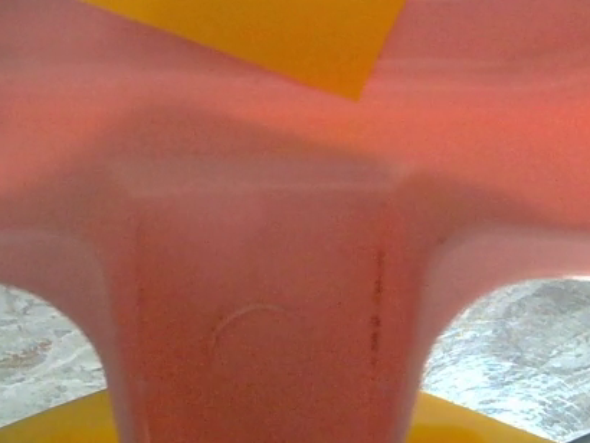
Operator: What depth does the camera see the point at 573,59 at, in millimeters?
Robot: ~65 mm
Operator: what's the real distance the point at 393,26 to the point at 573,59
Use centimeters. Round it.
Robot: ~2 cm
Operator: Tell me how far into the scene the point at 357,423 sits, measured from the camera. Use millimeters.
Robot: ~60 mm
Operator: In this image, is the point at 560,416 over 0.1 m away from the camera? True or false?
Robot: True
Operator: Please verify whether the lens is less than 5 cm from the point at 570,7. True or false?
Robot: False
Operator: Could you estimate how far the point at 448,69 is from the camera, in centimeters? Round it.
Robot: ~6 cm
